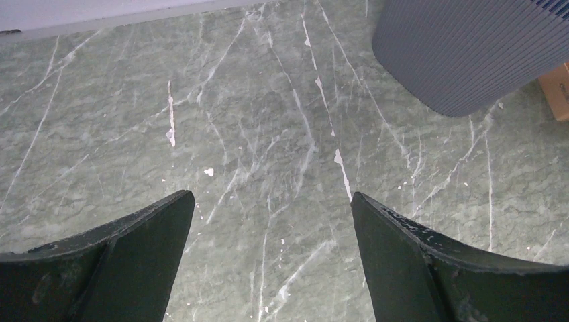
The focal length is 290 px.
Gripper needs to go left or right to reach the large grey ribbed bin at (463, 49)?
right
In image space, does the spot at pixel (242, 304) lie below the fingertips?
yes
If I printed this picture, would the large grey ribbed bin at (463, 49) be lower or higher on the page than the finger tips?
higher
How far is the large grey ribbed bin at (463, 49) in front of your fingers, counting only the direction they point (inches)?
8.4
